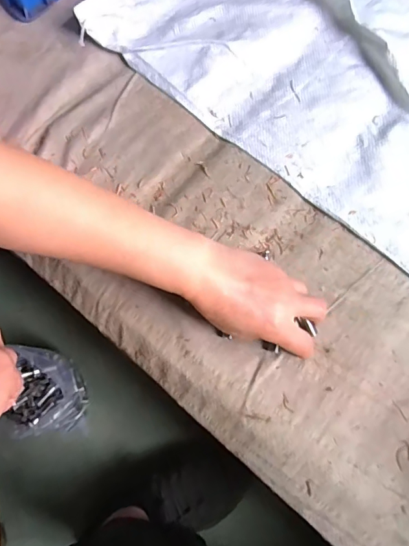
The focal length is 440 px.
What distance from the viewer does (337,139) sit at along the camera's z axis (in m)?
0.486

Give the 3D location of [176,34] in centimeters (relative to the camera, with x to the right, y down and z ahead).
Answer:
(-3.4, -29.3, 52.4)

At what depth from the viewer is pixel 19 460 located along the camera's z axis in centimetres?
67.5

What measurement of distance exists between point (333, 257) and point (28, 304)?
1.693 feet

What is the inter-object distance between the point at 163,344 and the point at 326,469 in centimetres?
17.7

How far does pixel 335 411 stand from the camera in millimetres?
401

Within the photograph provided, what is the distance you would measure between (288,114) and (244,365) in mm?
284

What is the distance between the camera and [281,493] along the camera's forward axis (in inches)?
15.94

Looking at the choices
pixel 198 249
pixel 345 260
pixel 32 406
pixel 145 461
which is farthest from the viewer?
pixel 145 461

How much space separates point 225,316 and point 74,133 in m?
0.282

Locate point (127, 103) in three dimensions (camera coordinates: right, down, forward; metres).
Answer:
(-0.090, -0.197, 0.501)

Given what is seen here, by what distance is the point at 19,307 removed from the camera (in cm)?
73.2

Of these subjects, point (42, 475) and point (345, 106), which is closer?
point (345, 106)

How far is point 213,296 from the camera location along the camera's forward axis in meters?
0.349

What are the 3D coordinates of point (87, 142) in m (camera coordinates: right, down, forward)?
(-0.130, -0.145, 0.482)

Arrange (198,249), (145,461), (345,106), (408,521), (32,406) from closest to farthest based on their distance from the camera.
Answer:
(198,249)
(408,521)
(345,106)
(32,406)
(145,461)

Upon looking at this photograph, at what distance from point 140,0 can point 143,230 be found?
393 millimetres

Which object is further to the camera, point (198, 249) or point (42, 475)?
point (42, 475)

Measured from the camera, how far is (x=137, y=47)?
0.521 m

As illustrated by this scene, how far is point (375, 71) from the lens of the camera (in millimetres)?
510

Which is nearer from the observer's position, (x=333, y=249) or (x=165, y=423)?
(x=333, y=249)

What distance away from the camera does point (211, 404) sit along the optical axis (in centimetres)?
41.3

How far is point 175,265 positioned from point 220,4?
403mm
